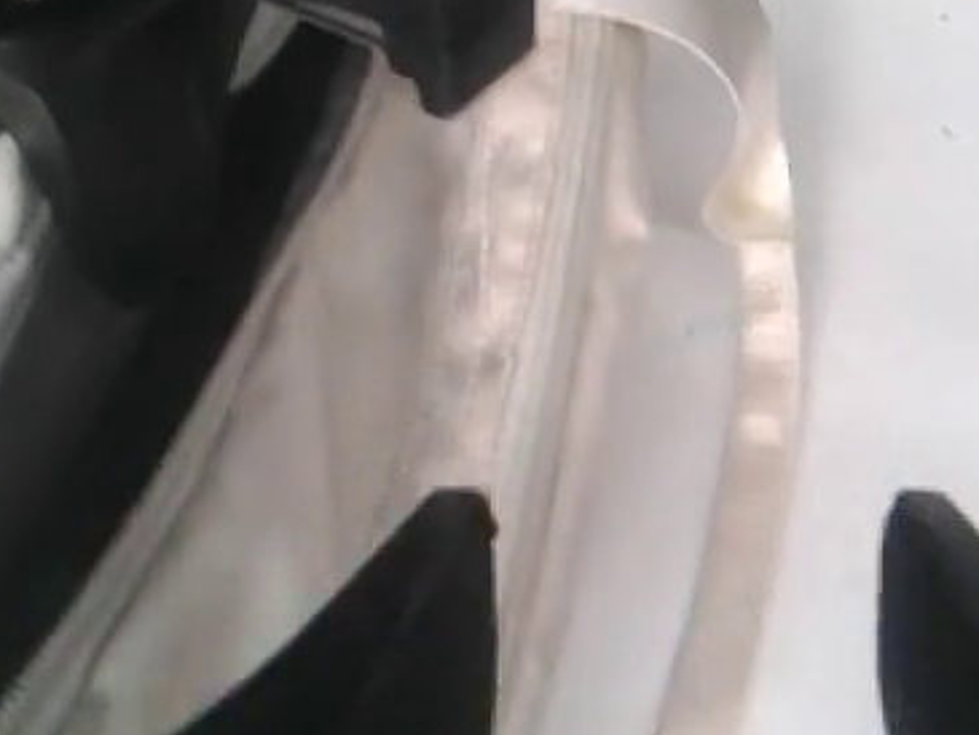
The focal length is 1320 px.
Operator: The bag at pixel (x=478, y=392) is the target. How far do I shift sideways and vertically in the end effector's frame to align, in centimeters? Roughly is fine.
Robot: Move the gripper 4cm to the left and 4cm down.
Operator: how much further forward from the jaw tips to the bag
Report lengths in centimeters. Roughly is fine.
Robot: 12cm ahead.
